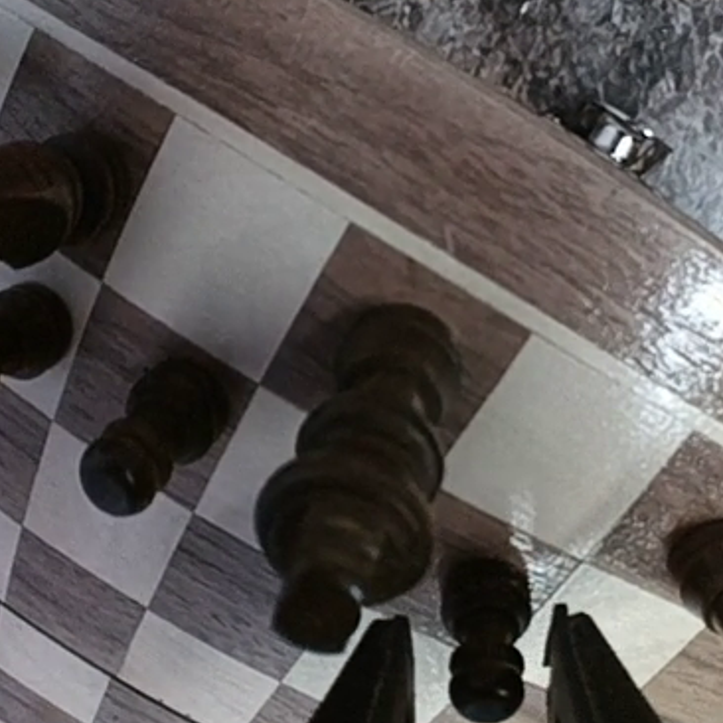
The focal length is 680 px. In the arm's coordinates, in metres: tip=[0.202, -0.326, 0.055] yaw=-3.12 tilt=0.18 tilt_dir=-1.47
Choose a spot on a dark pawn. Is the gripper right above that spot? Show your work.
Dark pawn: pixel (486, 629)
Where the gripper would land: (481, 644)
Offset right in the picture ~ 0.001 m
Offset up in the picture ~ 0.001 m
Picture right, in the arm's axes = (cos(yaw), sin(yaw)) = (cos(-3.12), sin(-3.12)) = (-1.000, -0.022)
Picture up, in the arm's axes = (-sin(yaw), cos(yaw)) = (0.022, -1.000)
Move = offset right * picture right + offset up * picture up = 0.001 * (-1.000, -0.022) + 0.001 * (0.022, -1.000) = (-0.001, -0.001) m
Goal = tip + move = (0.202, -0.326) + (-0.001, -0.001) = (0.201, -0.327) m
Length of the move = sqrt((-0.001)**2 + (-0.001)**2) = 0.001 m
Lined up (within 0.02 m)? 0.001 < 0.02, so yes
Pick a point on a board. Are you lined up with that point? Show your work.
Board: pixel (502, 204)
Where the gripper would land: (481, 644)
Offset right in the picture ~ 0.003 m
Offset up in the picture ~ 0.063 m
Picture right, in the arm's axes = (cos(yaw), sin(yaw)) = (cos(-3.12), sin(-3.12)) = (-1.000, -0.022)
Picture up, in the arm's axes = (-sin(yaw), cos(yaw)) = (0.022, -1.000)
Move = offset right * picture right + offset up * picture up = 0.003 * (-1.000, -0.022) + 0.063 * (0.022, -1.000) = (-0.002, -0.063) m
Goal = tip + move = (0.202, -0.326) + (-0.002, -0.063) = (0.200, -0.389) m
Length of the move = sqrt((-0.002)**2 + (-0.063)**2) = 0.063 m
Lined up (within 0.02 m)? 0.063 >= 0.02, so no
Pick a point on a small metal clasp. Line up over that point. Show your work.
Small metal clasp: pixel (621, 139)
Where the gripper would land: (481, 644)
Offset right in the picture ~ 0.023 m
Offset up in the picture ~ 0.073 m
Picture right, in the arm's axes = (cos(yaw), sin(yaw)) = (cos(-3.12), sin(-3.12)) = (-1.000, -0.022)
Picture up, in the arm's axes = (-sin(yaw), cos(yaw)) = (0.022, -1.000)
Move = offset right * picture right + offset up * picture up = 0.023 * (-1.000, -0.022) + 0.073 * (0.022, -1.000) = (-0.021, -0.074) m
Goal = tip + move = (0.202, -0.326) + (-0.021, -0.074) = (0.181, -0.400) m
Length of the move = sqrt((-0.021)**2 + (-0.074)**2) = 0.077 m
Lined up before the move (within 0.02 m)? 0.077 >= 0.02, so no
